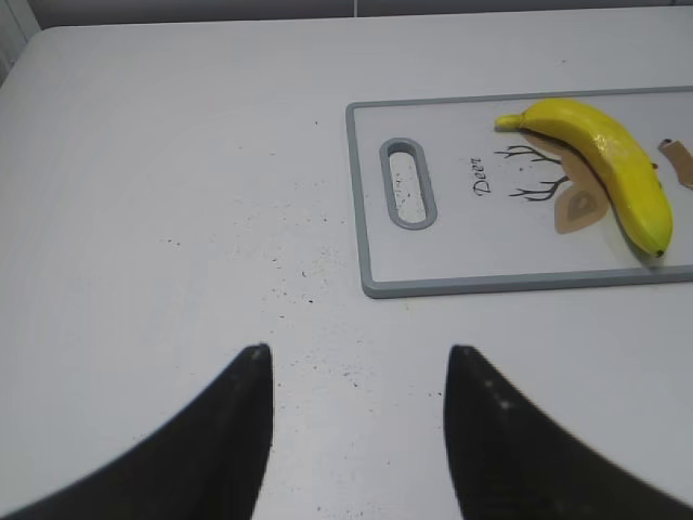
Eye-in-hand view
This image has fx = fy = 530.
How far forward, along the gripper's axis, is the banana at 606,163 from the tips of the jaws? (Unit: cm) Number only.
31.9
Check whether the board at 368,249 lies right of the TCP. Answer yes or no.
yes
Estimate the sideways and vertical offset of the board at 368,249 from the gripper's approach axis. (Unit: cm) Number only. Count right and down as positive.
[1.1, 7.4]
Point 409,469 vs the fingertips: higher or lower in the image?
lower
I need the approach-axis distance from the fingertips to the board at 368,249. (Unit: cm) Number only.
27.9
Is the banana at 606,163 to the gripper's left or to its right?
right
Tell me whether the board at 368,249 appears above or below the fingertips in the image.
above
